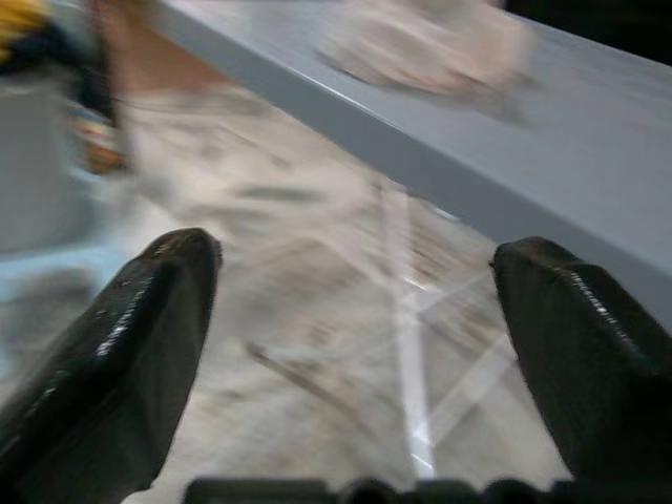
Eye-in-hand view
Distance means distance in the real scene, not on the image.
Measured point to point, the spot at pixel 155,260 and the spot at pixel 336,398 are 883 mm apart.
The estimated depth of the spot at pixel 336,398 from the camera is 900 mm.
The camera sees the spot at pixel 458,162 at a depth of 288 mm.
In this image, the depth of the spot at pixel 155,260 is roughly 74 mm.
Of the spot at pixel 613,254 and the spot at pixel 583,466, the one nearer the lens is the spot at pixel 583,466.
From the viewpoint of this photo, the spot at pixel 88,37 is 911 mm away.
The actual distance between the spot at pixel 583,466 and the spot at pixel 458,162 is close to 240 mm.
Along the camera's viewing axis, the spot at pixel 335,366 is 961 mm out.
